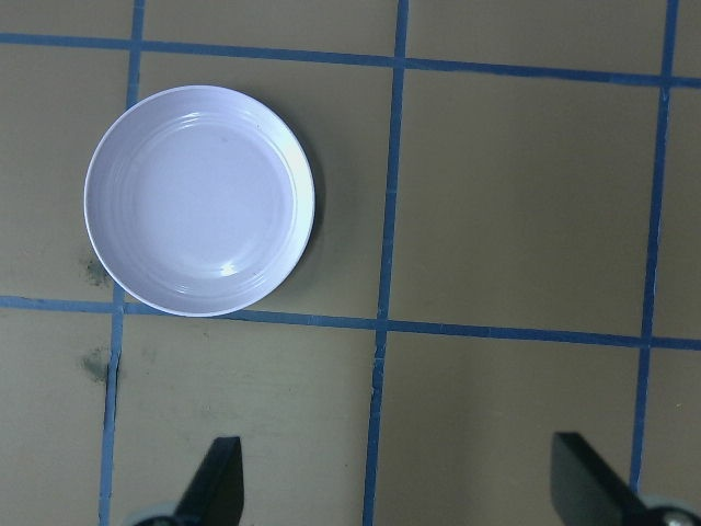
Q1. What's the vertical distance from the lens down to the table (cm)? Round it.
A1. 46 cm

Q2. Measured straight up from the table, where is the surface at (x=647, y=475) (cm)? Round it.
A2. 0 cm

